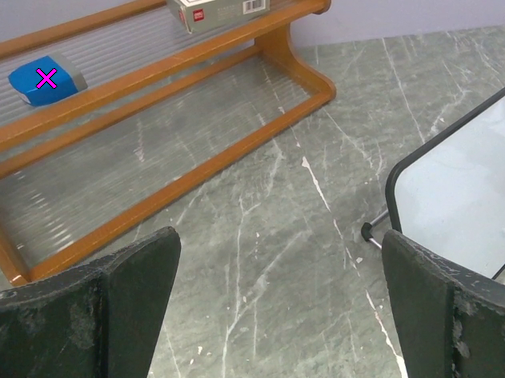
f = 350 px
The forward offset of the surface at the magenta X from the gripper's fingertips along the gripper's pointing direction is 0.195 m.
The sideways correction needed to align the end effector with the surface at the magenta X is 0.222 m left.
